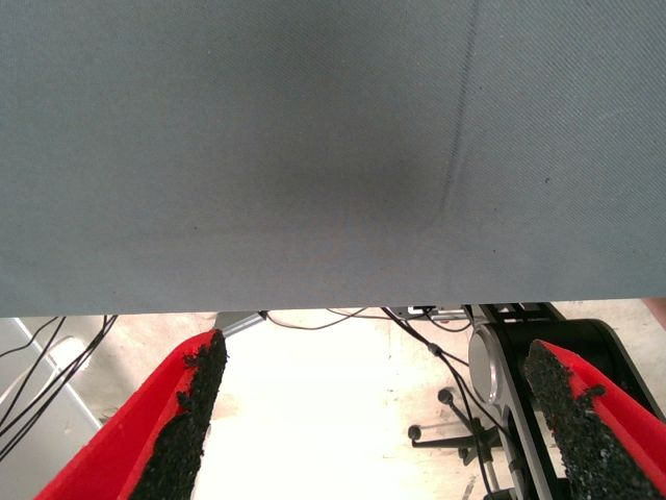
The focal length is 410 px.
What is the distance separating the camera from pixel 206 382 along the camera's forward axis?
0.082m

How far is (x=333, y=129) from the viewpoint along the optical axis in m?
0.173

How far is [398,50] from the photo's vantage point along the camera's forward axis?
15.5 cm

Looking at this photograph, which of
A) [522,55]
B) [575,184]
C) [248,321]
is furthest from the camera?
[248,321]

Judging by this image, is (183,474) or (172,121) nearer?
(183,474)

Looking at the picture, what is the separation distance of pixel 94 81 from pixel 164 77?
2.8 cm

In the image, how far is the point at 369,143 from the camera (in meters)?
0.178

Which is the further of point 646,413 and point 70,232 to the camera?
point 70,232

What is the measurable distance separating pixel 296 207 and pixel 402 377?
1.688m

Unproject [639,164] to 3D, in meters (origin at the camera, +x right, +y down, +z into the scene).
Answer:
(0.141, -0.042, 0.188)

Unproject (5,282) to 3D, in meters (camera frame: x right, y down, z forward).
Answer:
(-0.185, 0.016, 0.222)

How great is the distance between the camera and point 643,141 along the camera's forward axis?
0.181 metres

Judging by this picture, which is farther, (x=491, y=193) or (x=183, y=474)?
(x=491, y=193)

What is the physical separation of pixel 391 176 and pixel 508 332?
43.8 centimetres

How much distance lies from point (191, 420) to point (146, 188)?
145 mm

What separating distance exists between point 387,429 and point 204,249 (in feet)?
6.724

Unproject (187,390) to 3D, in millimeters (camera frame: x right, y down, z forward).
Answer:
(-28, 25, 74)

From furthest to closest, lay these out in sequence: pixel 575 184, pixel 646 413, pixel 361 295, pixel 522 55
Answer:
pixel 361 295 > pixel 575 184 > pixel 522 55 > pixel 646 413

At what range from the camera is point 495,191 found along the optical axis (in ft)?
0.640

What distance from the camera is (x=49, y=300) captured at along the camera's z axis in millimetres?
231

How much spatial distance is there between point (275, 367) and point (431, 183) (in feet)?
5.314

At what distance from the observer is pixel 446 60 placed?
158mm

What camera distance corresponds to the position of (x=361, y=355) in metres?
1.659
